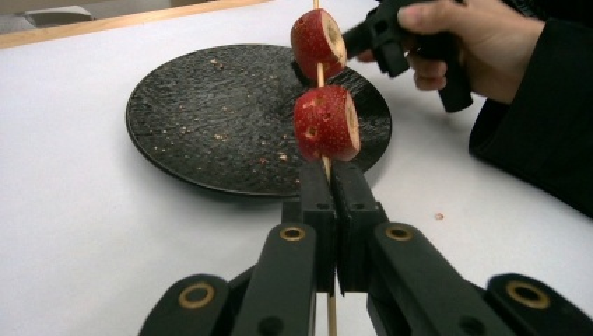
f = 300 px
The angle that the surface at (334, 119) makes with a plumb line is 47 degrees.
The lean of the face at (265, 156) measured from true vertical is 84 degrees.
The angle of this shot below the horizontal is 45 degrees.
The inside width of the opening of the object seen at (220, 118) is 0.188 m.
